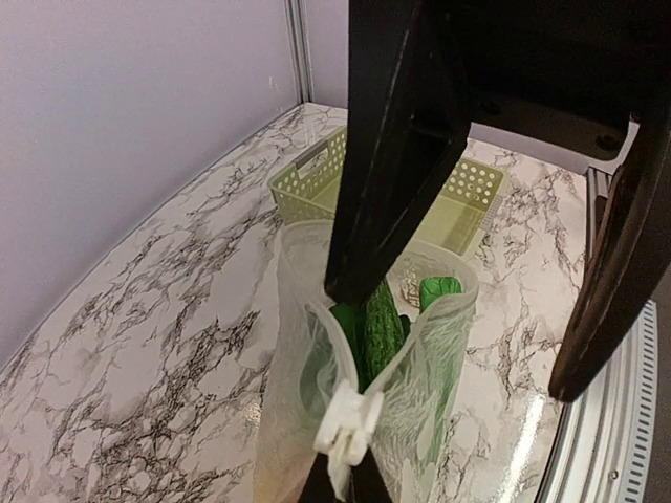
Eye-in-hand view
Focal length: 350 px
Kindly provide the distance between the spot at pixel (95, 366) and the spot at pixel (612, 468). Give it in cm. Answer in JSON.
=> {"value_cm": 64.6}
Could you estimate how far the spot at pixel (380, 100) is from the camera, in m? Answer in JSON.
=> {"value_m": 0.066}
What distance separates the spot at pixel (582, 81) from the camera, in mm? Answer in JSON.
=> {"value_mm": 69}
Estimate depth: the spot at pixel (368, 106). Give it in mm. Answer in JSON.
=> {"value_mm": 67}
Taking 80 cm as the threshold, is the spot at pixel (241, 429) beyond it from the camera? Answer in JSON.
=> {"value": false}
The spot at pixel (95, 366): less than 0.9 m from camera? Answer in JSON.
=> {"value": true}
